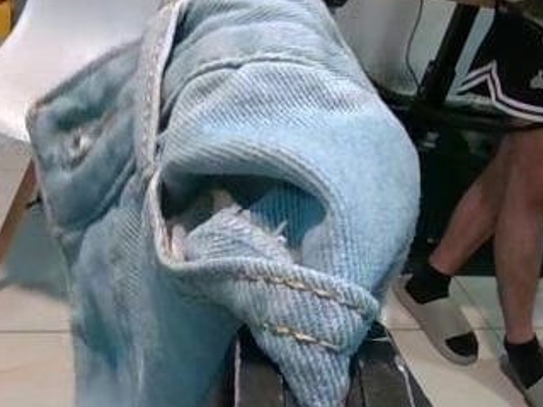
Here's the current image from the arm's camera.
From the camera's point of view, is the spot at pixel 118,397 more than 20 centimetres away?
No.

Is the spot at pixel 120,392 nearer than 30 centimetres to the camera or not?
Yes.

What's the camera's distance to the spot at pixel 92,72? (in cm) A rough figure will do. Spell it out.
Nineteen centimetres.

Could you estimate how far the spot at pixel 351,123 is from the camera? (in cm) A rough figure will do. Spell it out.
Eleven centimetres.

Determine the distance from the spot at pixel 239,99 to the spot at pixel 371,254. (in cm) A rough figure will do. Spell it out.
Four centimetres.

